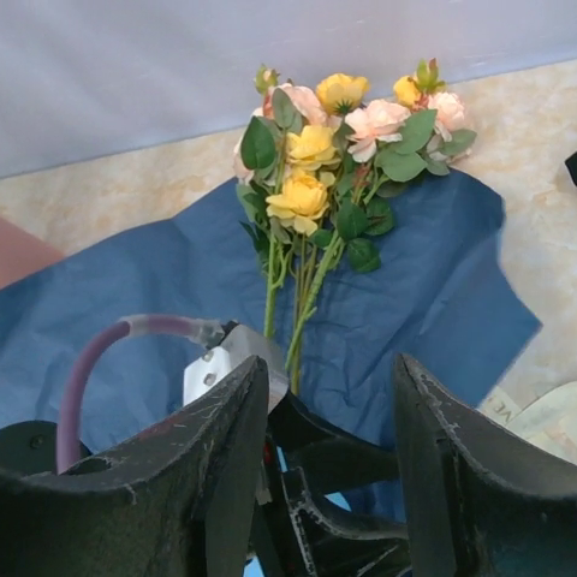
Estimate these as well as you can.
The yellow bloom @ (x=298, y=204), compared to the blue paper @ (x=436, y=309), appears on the left side in the image.
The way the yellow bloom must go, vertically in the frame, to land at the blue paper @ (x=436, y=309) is down.
